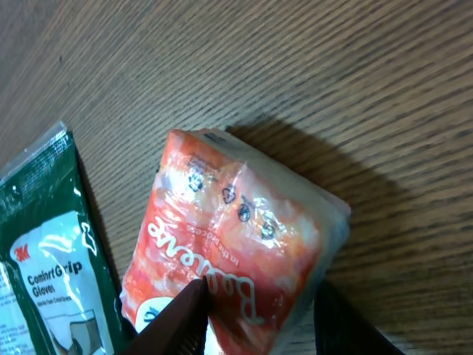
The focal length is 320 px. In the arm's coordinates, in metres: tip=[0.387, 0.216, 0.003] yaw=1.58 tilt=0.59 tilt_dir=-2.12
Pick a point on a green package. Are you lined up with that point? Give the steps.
Green package: at (45, 266)
Going straight down, the gripper lands at: (260, 293)
Gap right in the picture ≈ -0.125 m
Gap up in the picture ≈ -0.020 m, after correcting for the viewing angle (in raw pixels, the point is above the landing spot)
Picture right, in the arm's axes = (cos(yaw), sin(yaw)) = (cos(1.58), sin(1.58)) = (-0.009, 1.000)
Picture up, in the arm's axes = (-sin(yaw), cos(yaw)) = (-1.000, -0.009)
Move = gap right × picture right + gap up × picture up = -0.125 × (-0.009, 1.000) + (-0.020) × (-1.000, -0.009) = (0.021, -0.125) m
Goal = tip + move = (0.387, 0.216) + (0.021, -0.125) = (0.408, 0.091) m
Length of the move = √(0.021² + (-0.125)²) = 0.127 m
Lined up (within 0.02 m)? 0.127 ≥ 0.02, so no
